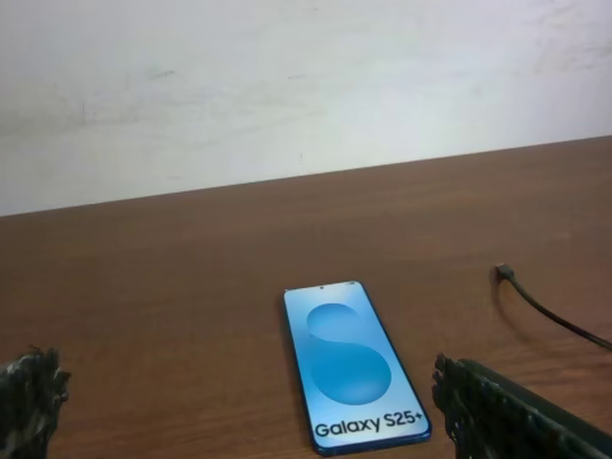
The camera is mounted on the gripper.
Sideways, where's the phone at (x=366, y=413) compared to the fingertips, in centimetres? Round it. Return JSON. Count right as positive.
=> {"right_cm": 7}
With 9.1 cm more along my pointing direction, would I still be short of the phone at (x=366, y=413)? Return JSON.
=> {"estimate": true}
